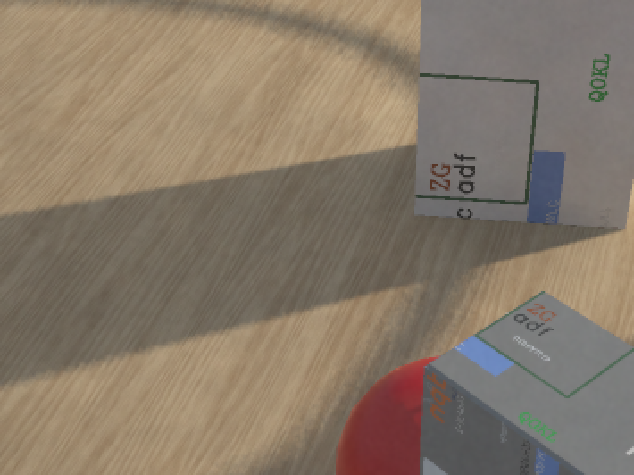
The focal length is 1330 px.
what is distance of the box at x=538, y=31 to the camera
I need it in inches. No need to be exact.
21
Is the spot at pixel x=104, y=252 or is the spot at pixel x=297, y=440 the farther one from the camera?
spot at pixel x=104, y=252
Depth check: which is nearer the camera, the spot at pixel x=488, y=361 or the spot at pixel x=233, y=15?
spot at pixel x=488, y=361
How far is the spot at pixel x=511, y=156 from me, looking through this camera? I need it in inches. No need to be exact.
23
